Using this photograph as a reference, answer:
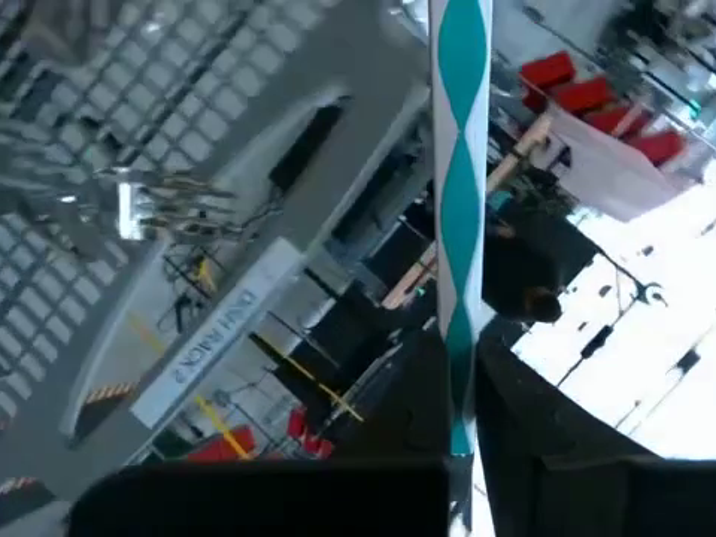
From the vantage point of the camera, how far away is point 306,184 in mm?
190

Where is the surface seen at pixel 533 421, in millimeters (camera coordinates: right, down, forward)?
(24, 21, 65)

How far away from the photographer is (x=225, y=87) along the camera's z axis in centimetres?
19.5

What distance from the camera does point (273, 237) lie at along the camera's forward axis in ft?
0.632

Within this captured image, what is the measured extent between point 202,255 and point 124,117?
0.206 feet

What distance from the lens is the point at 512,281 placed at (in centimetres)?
268.7

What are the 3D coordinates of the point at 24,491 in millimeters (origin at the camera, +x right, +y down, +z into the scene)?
(-144, 97, 222)

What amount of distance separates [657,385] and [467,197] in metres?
3.466

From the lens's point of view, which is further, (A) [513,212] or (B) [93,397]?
(A) [513,212]

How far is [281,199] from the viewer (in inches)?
7.57

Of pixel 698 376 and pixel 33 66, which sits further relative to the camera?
pixel 698 376

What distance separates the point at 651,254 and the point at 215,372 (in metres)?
3.549

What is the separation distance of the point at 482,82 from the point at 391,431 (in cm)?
6.3

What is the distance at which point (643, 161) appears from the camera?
326.6 centimetres

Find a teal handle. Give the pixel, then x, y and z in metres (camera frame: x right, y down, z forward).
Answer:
[458,178], at (0.019, -0.017, 0.089)

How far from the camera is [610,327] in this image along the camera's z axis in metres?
2.951

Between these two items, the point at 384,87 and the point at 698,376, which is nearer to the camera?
the point at 384,87

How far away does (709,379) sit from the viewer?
278.8 cm
